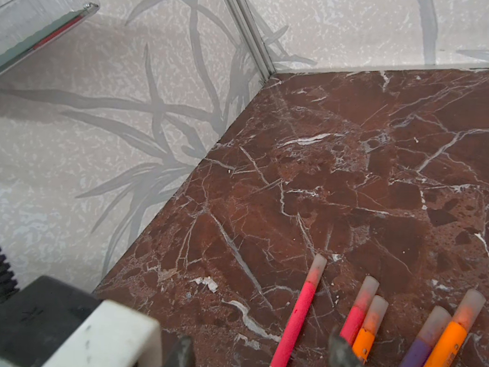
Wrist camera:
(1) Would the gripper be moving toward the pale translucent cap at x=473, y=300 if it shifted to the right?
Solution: yes
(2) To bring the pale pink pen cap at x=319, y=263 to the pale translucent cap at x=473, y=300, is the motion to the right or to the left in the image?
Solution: right
